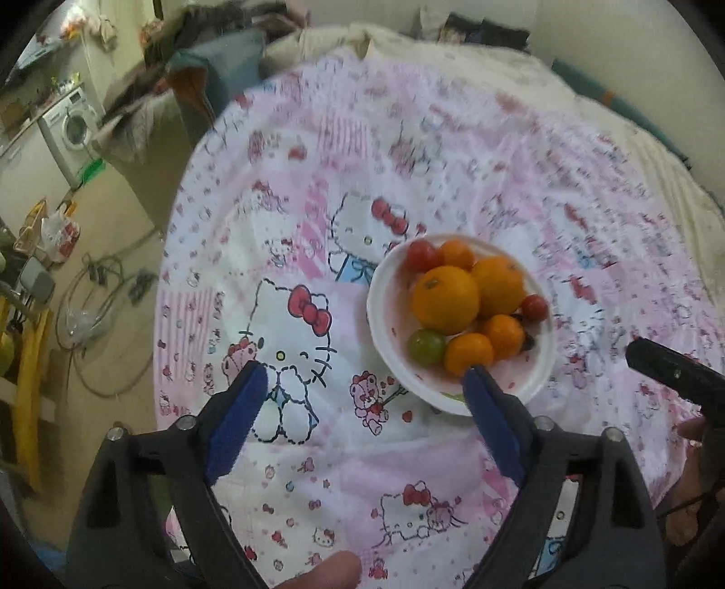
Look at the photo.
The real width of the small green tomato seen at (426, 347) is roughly 3.4 centimeters.
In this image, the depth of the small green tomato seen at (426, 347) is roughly 22.9 centimeters.
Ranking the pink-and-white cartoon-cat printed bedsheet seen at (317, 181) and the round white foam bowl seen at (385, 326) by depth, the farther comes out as the pink-and-white cartoon-cat printed bedsheet.
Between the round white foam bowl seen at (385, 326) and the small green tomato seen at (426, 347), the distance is 4.0 centimeters.
